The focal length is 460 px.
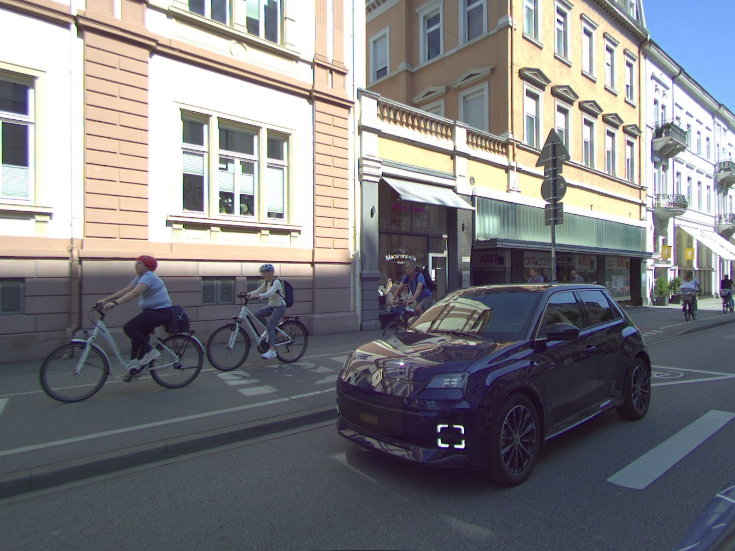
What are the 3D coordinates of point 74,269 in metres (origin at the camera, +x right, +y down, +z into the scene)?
(-5.21, -0.11, 8.07)

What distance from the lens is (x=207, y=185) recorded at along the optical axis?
390 inches

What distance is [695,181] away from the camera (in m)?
32.2

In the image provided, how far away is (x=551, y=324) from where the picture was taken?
4762 mm

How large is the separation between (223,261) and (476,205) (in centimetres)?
892

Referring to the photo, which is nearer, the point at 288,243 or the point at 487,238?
the point at 288,243

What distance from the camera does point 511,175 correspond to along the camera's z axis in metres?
17.1

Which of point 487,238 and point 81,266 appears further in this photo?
point 487,238

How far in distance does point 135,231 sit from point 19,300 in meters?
2.18

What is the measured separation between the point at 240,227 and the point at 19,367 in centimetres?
472

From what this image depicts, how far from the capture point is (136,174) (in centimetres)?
877

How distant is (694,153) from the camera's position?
32.0 meters

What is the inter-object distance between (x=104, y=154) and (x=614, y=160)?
23.7 meters

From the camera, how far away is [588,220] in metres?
20.8

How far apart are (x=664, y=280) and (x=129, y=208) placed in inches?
1100

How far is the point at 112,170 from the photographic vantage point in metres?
8.50

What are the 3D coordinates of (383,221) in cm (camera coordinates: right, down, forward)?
(66, -212, 1849)

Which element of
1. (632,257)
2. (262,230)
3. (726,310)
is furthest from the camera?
(632,257)

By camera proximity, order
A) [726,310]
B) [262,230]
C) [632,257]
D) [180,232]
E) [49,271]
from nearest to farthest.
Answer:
[49,271] < [180,232] < [262,230] < [726,310] < [632,257]

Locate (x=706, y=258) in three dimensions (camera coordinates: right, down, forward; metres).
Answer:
(25.02, -1.21, 33.78)

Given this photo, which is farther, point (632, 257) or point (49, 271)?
point (632, 257)

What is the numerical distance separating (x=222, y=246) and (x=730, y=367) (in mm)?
9903

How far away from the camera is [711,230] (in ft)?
110
